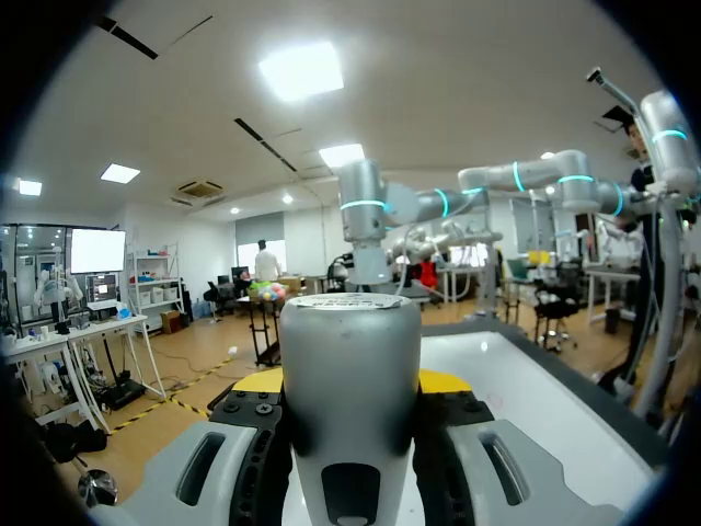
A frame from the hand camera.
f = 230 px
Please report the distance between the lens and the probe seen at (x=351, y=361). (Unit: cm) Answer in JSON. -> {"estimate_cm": 6.5}
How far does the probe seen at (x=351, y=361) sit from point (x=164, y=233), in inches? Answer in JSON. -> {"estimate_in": 211.3}
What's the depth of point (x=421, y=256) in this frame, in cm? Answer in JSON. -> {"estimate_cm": 168.5}
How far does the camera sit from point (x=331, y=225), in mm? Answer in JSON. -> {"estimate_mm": 4937}
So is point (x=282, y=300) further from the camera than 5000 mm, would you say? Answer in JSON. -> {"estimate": false}
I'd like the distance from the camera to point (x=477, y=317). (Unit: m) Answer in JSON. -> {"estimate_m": 2.243}
